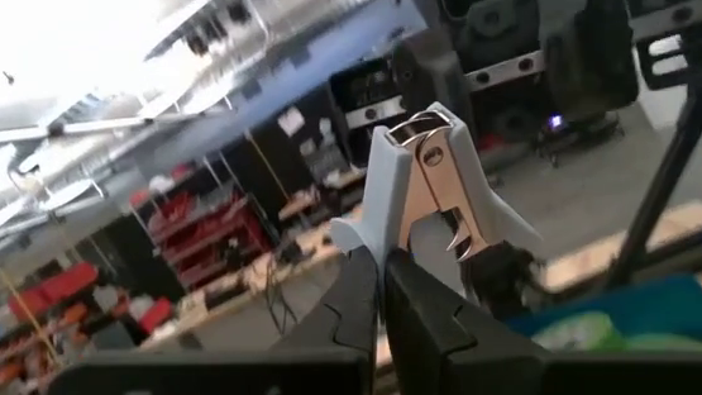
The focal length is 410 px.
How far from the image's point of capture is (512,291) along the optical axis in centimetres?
60.9

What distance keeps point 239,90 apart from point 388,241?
5020 mm

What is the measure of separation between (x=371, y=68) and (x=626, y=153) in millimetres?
3397

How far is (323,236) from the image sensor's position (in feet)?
7.650

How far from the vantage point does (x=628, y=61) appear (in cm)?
16.5

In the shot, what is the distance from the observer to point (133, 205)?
4.852 metres

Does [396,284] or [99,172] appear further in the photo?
[99,172]

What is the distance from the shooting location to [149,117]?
480.1 centimetres

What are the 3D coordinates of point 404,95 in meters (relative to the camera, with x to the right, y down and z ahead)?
(0.025, -0.048, 0.195)

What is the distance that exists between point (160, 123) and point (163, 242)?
143.0cm

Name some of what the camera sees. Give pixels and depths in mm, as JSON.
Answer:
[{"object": "pale blue staple remover", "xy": [434, 188], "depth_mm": 110}]

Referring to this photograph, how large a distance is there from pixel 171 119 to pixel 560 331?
5080mm

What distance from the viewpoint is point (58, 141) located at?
4306 mm

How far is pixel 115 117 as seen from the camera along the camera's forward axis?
4689mm

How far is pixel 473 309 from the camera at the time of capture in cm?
7.2

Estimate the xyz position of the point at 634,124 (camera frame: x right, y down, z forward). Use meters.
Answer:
(2.307, -0.592, 3.348)

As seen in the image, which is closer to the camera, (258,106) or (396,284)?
(396,284)

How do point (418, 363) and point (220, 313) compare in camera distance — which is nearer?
point (418, 363)
